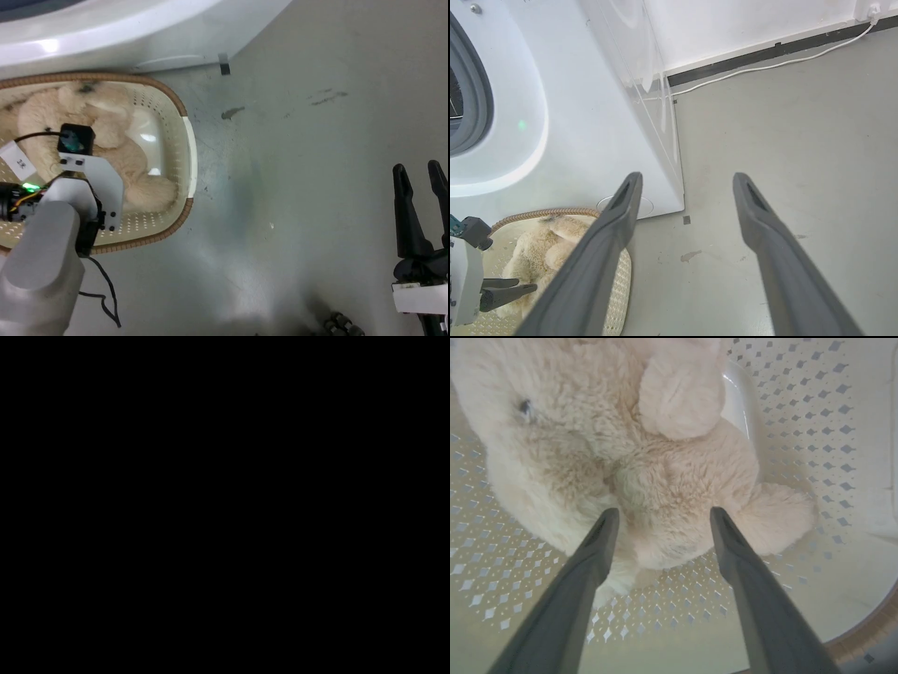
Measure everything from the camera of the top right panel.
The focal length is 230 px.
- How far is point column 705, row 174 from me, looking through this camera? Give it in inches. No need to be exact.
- 23 in.
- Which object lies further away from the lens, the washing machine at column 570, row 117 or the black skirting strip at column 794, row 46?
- The black skirting strip.
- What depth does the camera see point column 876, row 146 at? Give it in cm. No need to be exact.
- 50 cm.
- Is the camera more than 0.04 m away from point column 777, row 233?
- Yes.
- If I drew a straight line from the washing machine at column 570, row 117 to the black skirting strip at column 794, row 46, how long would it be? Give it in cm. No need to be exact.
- 78 cm.
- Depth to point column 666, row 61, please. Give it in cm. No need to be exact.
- 78 cm.
